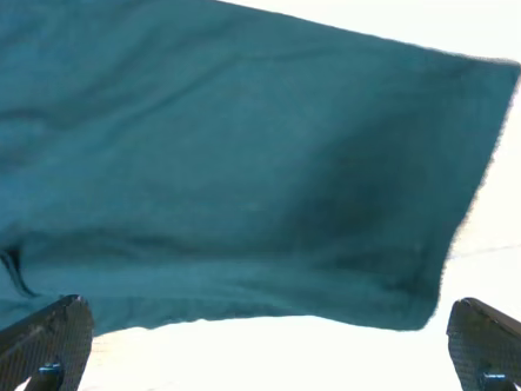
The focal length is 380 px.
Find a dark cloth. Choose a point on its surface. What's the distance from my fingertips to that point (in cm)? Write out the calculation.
Where the fingertips would meet: at (268, 318), depth ~ 9.5 cm
Dark cloth: at (187, 157), depth ~ 34.5 cm
Forward = object depth - fingertip depth = 34.5 - 9.5 = 25.0 cm
Right of the fingertips ~ -7.4 cm
Down from the fingertips ~ -5.3 cm
Straight-line distance = sqrt(forward**2 + right**2 + down**2) = sqrt(25.0**2 + (-7.4)**2 + (-5.3)**2) = 26.6 cm
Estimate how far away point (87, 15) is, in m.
0.34
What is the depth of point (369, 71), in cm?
30.2
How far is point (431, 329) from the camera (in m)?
0.32
